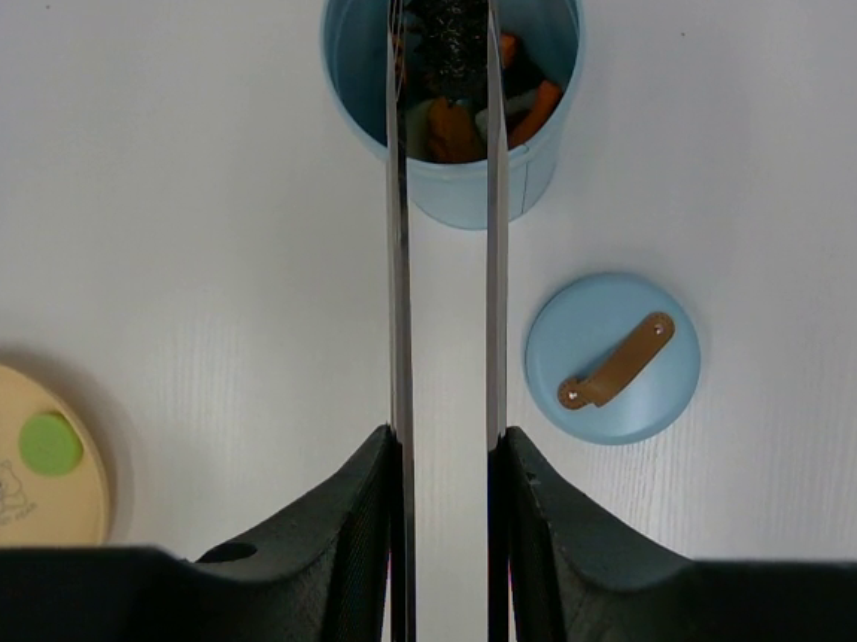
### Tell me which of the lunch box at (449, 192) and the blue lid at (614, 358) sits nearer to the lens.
lunch box

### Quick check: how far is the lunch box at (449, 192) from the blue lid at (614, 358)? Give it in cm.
14.6

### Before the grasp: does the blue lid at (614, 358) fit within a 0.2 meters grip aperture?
Yep.

